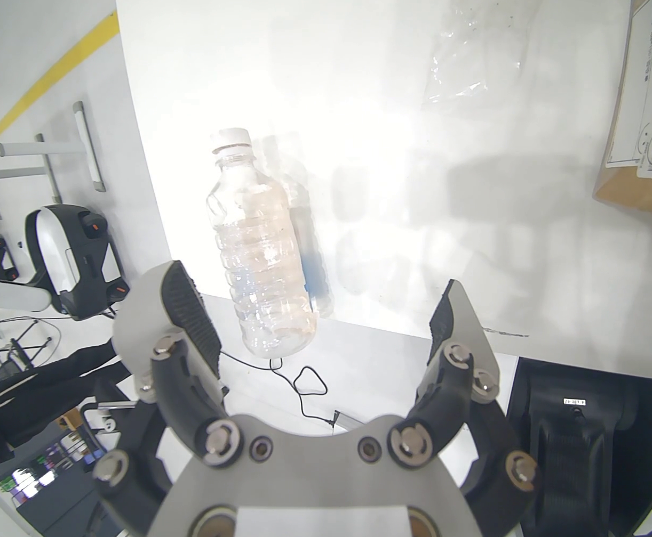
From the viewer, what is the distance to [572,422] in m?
0.50

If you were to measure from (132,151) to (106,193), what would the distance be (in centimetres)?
41.2

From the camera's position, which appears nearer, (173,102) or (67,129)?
(173,102)

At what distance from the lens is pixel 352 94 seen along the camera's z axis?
176mm

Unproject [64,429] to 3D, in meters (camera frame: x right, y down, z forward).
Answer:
(-3.860, 2.373, 3.294)

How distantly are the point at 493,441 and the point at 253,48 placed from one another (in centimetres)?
27.9

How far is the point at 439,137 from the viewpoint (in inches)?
6.43

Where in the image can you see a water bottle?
[263, 251]

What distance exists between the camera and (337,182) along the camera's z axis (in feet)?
0.66

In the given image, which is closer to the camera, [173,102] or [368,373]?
[173,102]

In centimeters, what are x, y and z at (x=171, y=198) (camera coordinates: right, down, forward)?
(-18.1, -8.1, 28.8)

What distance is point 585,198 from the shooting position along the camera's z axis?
0.463ft

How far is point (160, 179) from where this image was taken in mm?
285

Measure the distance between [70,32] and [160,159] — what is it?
1809 millimetres

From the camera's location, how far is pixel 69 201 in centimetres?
162.8

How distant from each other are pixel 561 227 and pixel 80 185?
223.3cm

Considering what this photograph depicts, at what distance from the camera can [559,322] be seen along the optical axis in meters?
0.17

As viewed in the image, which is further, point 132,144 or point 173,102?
point 132,144
